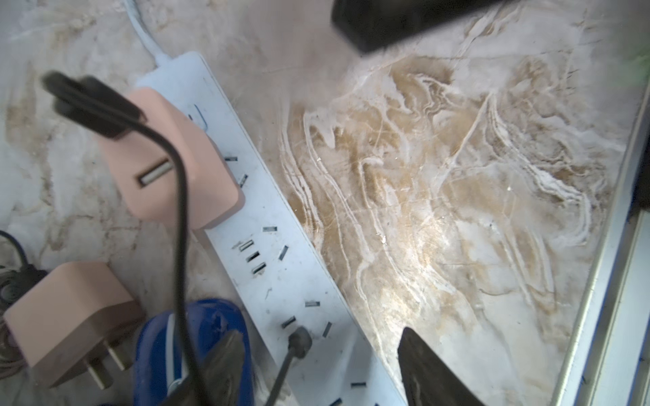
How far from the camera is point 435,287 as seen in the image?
14.3 centimetres

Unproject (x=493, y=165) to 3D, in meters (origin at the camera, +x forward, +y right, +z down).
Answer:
(0.155, 0.118, -0.029)

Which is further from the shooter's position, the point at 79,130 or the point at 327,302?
the point at 79,130

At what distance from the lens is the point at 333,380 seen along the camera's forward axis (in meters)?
0.11

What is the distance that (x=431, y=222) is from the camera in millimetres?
149

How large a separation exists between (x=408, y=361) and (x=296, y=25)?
8.01 inches

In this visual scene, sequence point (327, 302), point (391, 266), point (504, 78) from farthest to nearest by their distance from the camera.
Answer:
1. point (504, 78)
2. point (391, 266)
3. point (327, 302)

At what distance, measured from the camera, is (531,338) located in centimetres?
14.1

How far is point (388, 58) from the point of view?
16.5 cm

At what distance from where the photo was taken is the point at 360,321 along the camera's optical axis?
0.456ft

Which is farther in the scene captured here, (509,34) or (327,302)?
(509,34)

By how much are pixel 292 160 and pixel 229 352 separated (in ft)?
0.35

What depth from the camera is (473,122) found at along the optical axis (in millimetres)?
159

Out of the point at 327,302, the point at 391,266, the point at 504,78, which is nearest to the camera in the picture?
the point at 327,302

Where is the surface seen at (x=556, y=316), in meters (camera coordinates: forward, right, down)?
(0.143, 0.149, 0.062)

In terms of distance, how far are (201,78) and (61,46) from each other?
4.97 inches

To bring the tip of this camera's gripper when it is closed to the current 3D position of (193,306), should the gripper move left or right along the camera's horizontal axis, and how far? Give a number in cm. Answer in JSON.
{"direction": "left", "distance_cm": 6.6}

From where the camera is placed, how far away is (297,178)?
0.494 feet

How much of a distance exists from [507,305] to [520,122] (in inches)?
4.62

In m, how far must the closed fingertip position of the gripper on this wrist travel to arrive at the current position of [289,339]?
0.02

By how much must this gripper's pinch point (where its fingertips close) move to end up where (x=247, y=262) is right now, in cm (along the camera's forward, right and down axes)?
(1.9, -3.7, -2.6)

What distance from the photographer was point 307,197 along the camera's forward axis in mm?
149

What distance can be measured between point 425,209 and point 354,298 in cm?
7.1

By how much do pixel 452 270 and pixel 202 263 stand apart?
15.7cm

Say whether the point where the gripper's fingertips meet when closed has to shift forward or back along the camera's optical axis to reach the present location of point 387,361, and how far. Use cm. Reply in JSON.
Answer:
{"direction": "forward", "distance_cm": 4.2}

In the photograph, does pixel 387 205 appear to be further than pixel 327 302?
Yes

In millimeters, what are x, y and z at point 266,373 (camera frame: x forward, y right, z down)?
(134, -32, 90)
